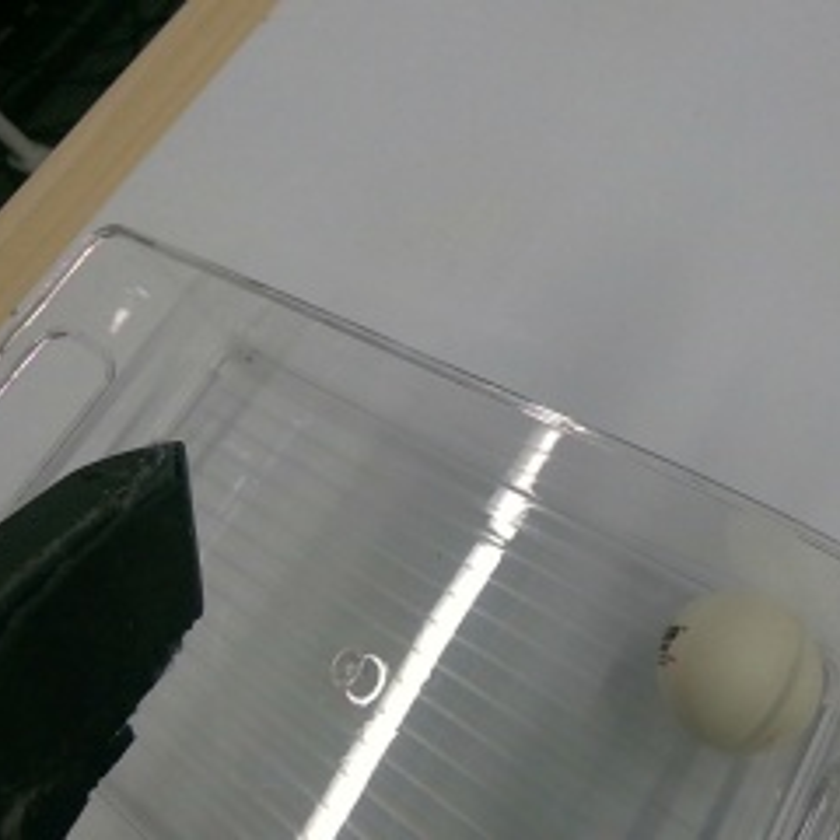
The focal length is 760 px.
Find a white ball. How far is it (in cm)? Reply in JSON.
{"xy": [740, 652], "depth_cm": 18.1}
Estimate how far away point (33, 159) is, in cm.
153.6
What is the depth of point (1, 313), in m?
0.392
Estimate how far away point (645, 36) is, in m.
0.340
